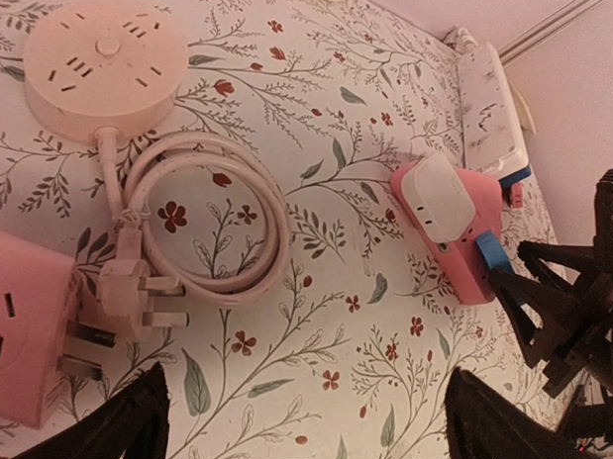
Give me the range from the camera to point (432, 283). 11.0 in
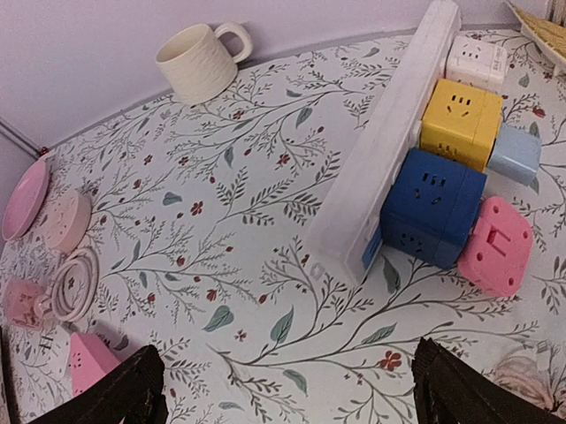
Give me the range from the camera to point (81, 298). 12.9 in
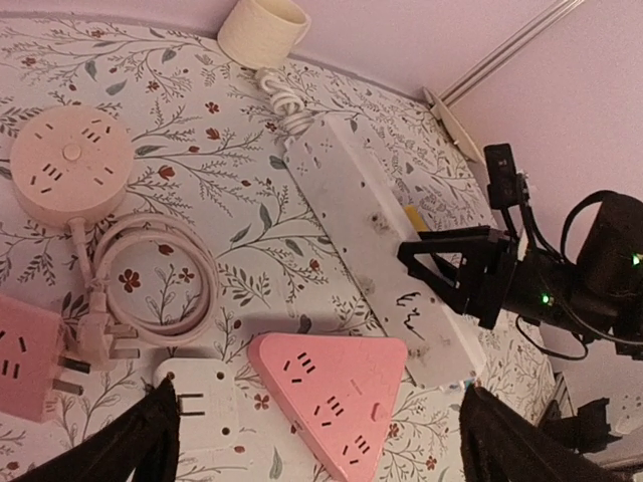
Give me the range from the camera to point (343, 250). 13.8 in
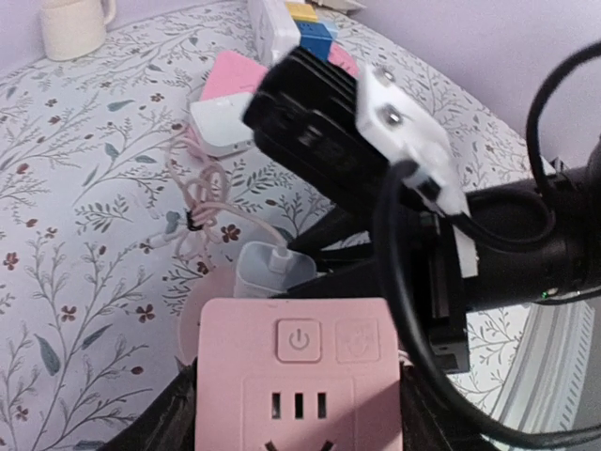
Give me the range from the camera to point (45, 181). 9.4 in
